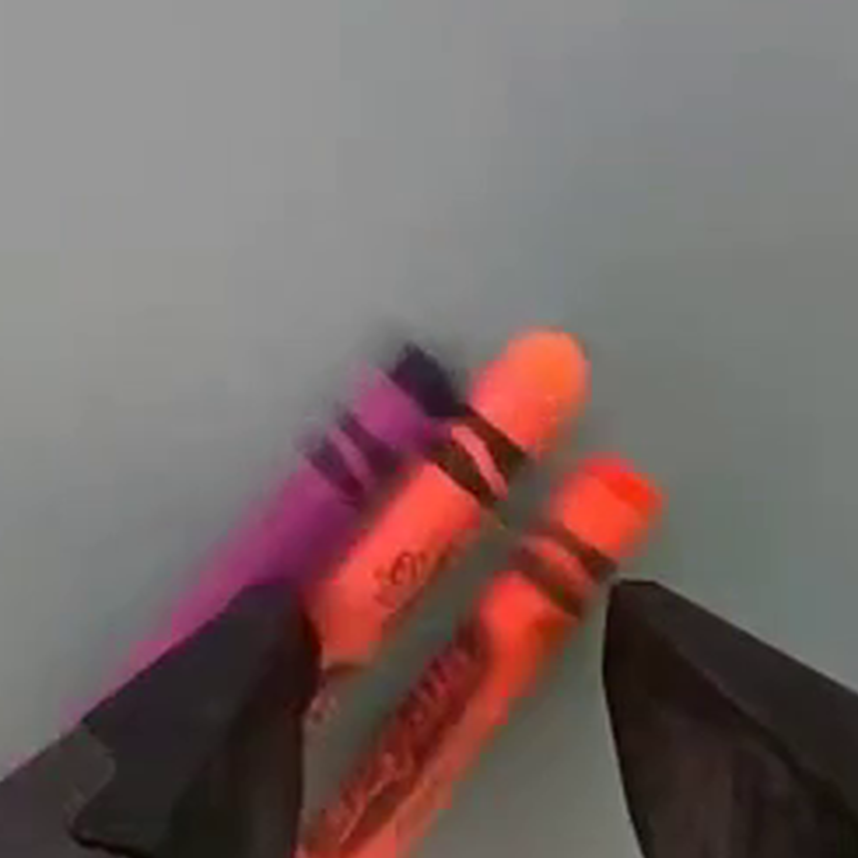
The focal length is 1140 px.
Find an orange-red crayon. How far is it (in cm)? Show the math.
Location: (530, 390)
Endpoints: (320, 640), (573, 341)
Apparent span = sqrt((573 - 320)**2 + (640 - 341)**2) = 392 px
Actual span ~ 3.8 cm
Distance = focal length * actual span / apparent span = 1140 * 3.8 / 392 = 11.1 cm
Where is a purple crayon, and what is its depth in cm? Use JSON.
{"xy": [295, 534], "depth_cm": 11.3}
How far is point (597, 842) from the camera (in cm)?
12.5
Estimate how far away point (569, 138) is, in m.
0.124
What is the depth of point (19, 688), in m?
0.123
